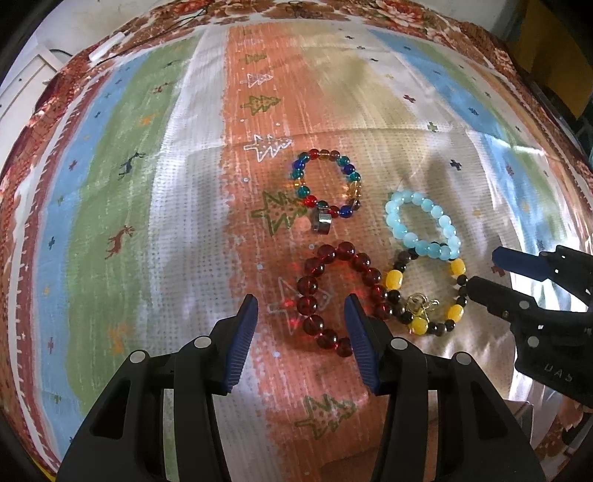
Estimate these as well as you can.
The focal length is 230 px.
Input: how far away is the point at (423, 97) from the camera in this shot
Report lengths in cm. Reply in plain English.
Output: Its depth is about 23.4 centimetres.
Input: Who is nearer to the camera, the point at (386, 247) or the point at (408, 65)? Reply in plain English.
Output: The point at (386, 247) is closer to the camera.
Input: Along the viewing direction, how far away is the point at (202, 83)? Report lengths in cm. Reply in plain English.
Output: About 22.3 centimetres from the camera.
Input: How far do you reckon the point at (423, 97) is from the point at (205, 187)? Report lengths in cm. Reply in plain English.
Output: Somewhere around 30.3 centimetres.
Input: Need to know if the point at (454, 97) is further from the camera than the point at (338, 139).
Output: yes
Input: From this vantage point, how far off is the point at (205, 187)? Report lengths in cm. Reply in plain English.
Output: It's about 16.9 centimetres away.
